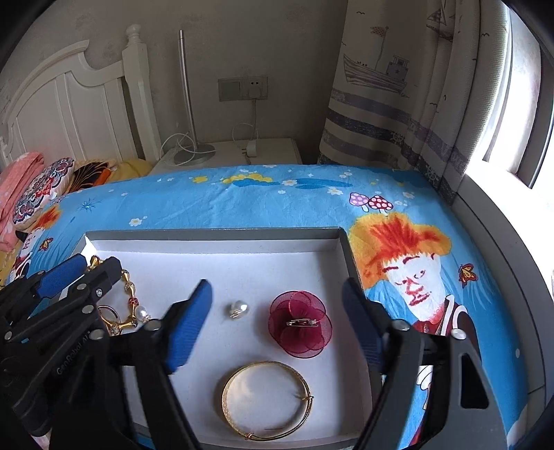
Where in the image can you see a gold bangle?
(266, 399)

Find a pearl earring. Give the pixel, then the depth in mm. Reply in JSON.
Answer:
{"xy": [238, 309], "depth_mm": 157}

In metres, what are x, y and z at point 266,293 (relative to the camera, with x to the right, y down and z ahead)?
(-0.010, 0.053, 0.170)

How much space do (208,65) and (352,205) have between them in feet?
2.277

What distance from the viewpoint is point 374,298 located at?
0.548 feet

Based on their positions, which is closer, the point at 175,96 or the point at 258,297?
the point at 258,297

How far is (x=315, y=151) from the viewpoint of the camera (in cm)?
80.7

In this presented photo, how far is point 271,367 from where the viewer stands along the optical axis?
0.126 metres

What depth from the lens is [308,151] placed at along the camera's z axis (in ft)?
2.652

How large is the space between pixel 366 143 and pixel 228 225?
399mm

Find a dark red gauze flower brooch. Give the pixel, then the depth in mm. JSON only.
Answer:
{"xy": [300, 324], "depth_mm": 129}

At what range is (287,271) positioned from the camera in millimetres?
185

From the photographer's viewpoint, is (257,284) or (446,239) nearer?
(257,284)

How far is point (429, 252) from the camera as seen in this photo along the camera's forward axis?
202mm

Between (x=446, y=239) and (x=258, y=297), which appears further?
(x=446, y=239)

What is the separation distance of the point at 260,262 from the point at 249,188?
0.118 meters

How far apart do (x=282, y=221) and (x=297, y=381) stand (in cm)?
16.2

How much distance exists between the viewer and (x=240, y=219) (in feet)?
0.779

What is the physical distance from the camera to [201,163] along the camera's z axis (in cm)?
62.6

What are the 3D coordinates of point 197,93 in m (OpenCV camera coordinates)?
(-0.291, -0.487, 0.619)
